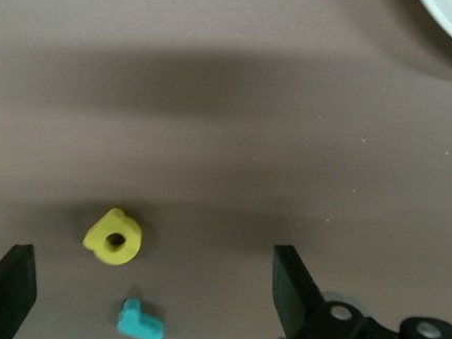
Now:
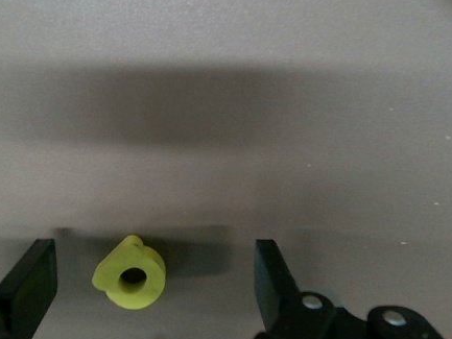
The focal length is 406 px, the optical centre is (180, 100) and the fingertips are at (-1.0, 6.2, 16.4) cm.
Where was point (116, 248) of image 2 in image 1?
[103, 217]
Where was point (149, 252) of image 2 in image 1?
[129, 221]
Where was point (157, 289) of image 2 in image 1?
[133, 250]
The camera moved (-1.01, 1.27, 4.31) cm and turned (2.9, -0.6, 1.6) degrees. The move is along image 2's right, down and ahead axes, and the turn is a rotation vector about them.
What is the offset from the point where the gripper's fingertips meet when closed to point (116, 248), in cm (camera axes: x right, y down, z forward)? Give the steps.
Match in image 1: (103, 217)
Lens distortion: small
Corrected for the turn = (103, 217) rotated by (-2.9, 0.6, -1.6) degrees = (110, 241)
Disparity in y = 241 − 248 = -7 px, too small to triangulate
Estimated depth ≈ 16.0 cm
Right of the camera = (x − centre x) × depth / focal length = (116 − 180) × 16.0 / 406 = -2.5 cm
Down from the camera = (y − centre y) × depth / focal length = (248 − 100) × 16.0 / 406 = 5.8 cm
Offset = (right, down, depth) − fingertips = (-2.5, 5.8, 16.0) − (-1.0, 6.2, 16.4) = (-1.5, -0.4, -0.4) cm
If I closed now, would that point be between the fingertips? yes
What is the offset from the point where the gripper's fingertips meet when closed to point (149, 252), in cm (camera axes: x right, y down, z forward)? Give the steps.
Match in image 1: (129, 221)
Lens distortion: small
Corrected for the turn = (129, 221) rotated by (-2.9, 0.6, -1.6) degrees = (136, 245)
Disparity in x = 136 − 149 = -13 px
Pixels from centre = 136 − 180 = -44 px
Depth = (focal length × move right − pixels from centre × move ahead) / disparity = (406 × (-1.01) − (-44) × 4.31) / (-13) = (-410.06 − (-189.64)) / (-13) = -220.42 / (-13) = 17.0 cm
Right of the camera = (x − centre x) × depth / focal length = (149 − 180) × 17.0 / 406 = -1.3 cm
Down from the camera = (y − centre y) × depth / focal length = (252 − 100) × 17.0 / 406 = 6.4 cm
Offset = (right, down, depth) − fingertips = (-1.3, 6.4, 17.0) − (-1.0, 6.2, 16.4) = (-0.3, 0.2, 0.6) cm
If I closed now, would that point be between the fingertips? yes
